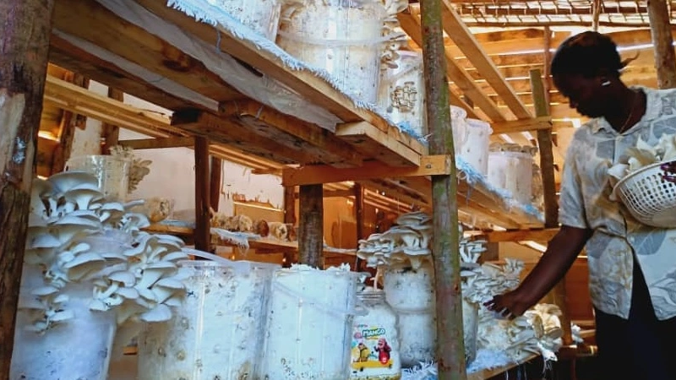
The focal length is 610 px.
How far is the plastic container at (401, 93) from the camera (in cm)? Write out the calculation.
Edges: (414, 51), (419, 137)
Physical size ≈ 25.8 cm
Size in the image = √((419 - 414)² + (137 - 51)²) = 86 px
Depth = focal length · physical size / size in the image = 610 · 25.8 / 86 = 183.0 cm
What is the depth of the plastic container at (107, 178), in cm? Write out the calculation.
Edges: (64, 168), (129, 168)
Physical size ≈ 23.4 cm
Size in the image = 129 - 64 = 65 px
Depth = focal length · physical size / size in the image = 610 · 23.4 / 65 = 219.6 cm
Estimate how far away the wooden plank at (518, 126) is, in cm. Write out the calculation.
Edges: (492, 129), (552, 121)
Physical size ≈ 34.0 cm
Size in the image = √((552 - 492)² + (129 - 121)²) = 61 px
Depth = focal length · physical size / size in the image = 610 · 34.0 / 61 = 340.0 cm
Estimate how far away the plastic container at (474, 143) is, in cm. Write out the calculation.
Edges: (479, 120), (473, 168)
Physical size ≈ 19.2 cm
Size in the image = √((479 - 473)² + (168 - 120)²) = 48 px
Depth = focal length · physical size / size in the image = 610 · 19.2 / 48 = 244.0 cm
